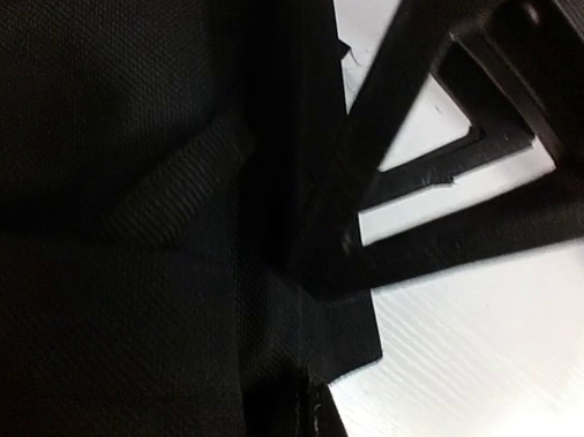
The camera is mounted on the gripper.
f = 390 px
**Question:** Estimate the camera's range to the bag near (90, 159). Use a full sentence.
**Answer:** The estimated depth of the bag near (90, 159) from the camera is 0.066 m.

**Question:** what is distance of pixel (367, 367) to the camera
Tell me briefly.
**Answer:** The scene depth at pixel (367, 367) is 0.178 m.

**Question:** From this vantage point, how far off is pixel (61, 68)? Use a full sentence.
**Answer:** The distance between the camera and pixel (61, 68) comes out to 0.063 m.

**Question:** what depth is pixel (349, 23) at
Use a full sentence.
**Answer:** From the viewpoint of this photo, pixel (349, 23) is 0.226 m away.

